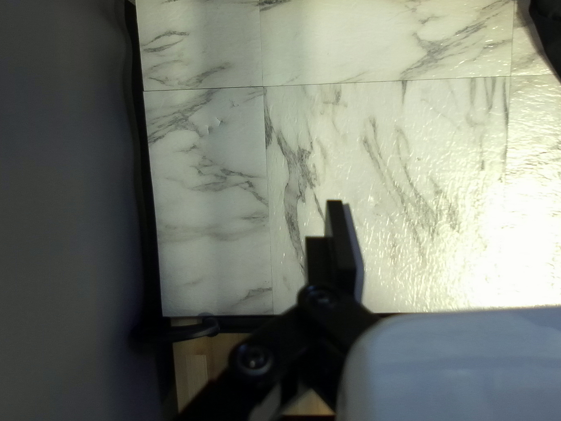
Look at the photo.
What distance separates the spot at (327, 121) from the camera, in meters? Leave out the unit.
0.549
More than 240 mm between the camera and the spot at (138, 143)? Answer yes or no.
Yes
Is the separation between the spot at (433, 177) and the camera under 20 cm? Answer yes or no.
No
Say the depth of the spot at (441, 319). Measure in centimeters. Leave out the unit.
8.0
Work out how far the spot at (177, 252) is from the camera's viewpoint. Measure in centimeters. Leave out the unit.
58.9
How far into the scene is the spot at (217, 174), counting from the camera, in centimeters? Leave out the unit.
56.9
